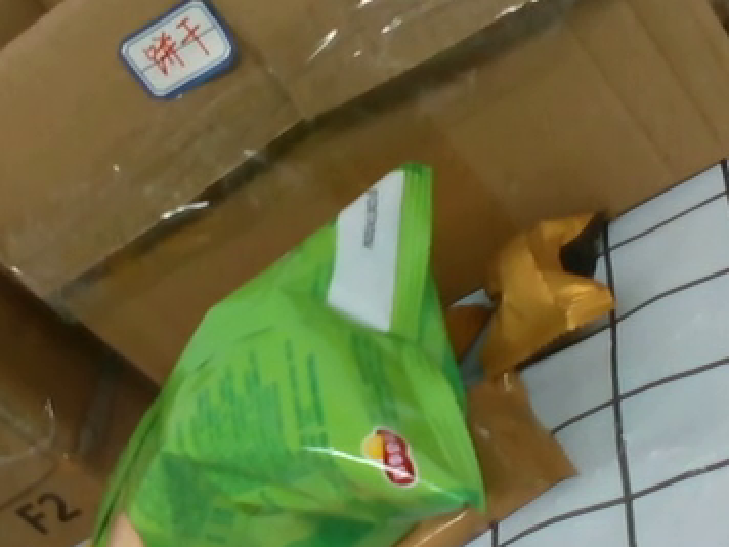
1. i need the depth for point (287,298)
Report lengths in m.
around 0.363 m
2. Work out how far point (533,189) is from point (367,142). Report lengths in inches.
around 2.6 in
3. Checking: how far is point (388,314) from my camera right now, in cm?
around 37.4 cm
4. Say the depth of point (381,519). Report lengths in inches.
around 13.4 in
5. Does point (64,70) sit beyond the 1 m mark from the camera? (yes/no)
no
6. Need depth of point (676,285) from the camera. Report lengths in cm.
around 43.6 cm
